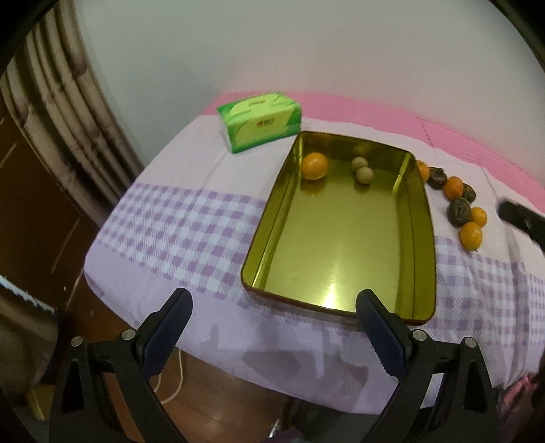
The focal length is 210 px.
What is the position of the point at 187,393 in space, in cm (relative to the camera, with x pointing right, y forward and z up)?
(-31.3, 55.0, -59.3)

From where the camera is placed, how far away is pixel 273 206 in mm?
225

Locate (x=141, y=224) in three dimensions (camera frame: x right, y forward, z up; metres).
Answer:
(-0.202, 0.276, 0.010)

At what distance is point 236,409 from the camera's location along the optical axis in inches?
20.43

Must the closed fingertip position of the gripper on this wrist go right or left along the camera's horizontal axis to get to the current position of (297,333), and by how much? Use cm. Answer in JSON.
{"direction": "right", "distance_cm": 2.4}

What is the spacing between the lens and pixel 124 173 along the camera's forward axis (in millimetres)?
877

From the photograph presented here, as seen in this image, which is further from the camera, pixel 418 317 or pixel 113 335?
pixel 113 335

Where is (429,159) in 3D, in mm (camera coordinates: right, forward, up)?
(295, 298, 134)

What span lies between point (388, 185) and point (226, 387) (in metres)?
0.749

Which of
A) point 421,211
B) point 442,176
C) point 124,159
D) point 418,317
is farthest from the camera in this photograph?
point 124,159

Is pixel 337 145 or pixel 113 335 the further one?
pixel 113 335

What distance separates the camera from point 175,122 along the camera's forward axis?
676 mm

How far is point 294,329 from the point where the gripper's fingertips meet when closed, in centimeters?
8.3

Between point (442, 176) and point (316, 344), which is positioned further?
point (442, 176)

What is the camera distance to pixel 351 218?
0.244 metres

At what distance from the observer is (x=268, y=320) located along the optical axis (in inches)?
7.53

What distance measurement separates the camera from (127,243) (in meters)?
0.260

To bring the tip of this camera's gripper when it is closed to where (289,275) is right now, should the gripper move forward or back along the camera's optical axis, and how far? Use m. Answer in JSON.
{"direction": "forward", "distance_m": 0.083}

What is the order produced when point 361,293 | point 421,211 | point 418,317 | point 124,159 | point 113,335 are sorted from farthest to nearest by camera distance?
point 124,159
point 113,335
point 421,211
point 418,317
point 361,293

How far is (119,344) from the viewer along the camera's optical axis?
56mm

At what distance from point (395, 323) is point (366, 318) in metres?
0.021

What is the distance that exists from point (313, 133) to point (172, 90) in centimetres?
60.1

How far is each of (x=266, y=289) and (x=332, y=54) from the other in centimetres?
52.4

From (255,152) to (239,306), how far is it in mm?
247

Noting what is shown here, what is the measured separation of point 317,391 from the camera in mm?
149

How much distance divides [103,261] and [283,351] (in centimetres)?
29.2

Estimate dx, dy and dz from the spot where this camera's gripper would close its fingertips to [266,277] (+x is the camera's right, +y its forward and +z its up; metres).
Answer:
(-0.007, 0.084, -0.014)
